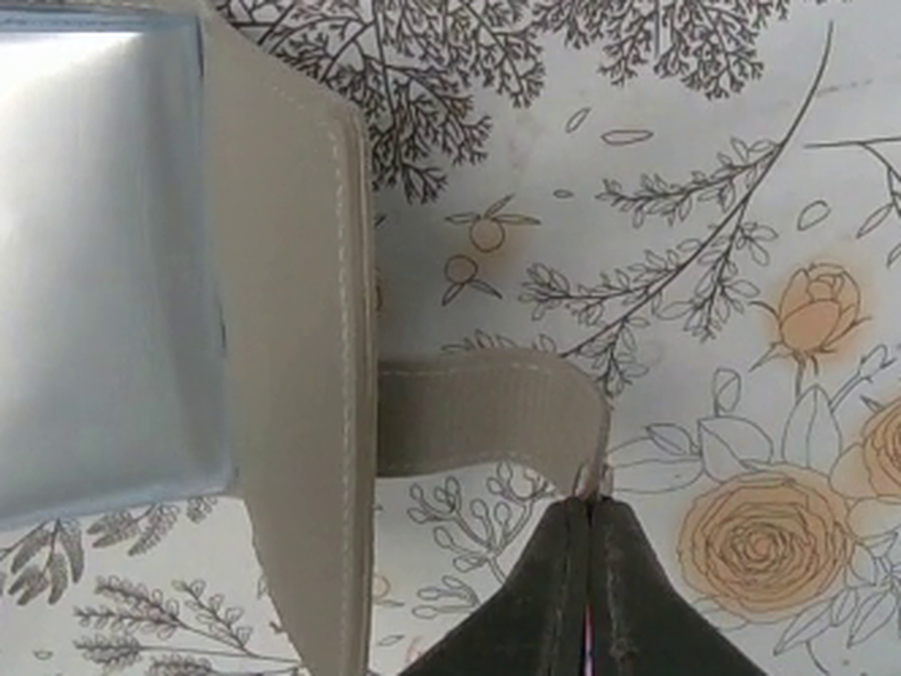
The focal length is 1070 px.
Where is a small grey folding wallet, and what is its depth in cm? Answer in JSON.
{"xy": [52, 229], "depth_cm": 18.2}
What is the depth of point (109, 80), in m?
0.17
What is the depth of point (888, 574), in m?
0.24
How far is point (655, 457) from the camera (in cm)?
23.0
